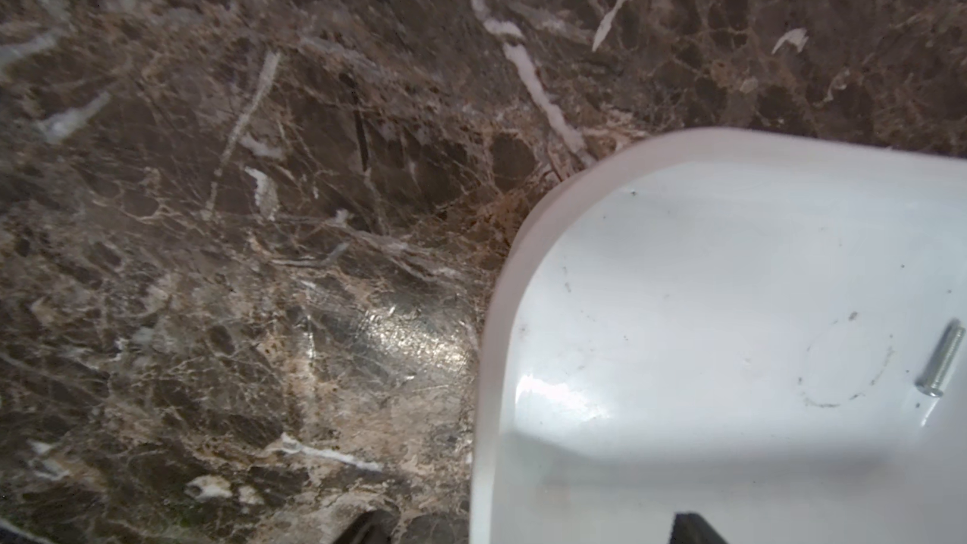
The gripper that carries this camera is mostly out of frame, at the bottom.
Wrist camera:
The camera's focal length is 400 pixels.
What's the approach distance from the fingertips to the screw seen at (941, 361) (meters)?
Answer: 0.10 meters
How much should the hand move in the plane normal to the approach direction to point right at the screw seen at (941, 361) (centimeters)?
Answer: right 20 centimeters, down 2 centimeters
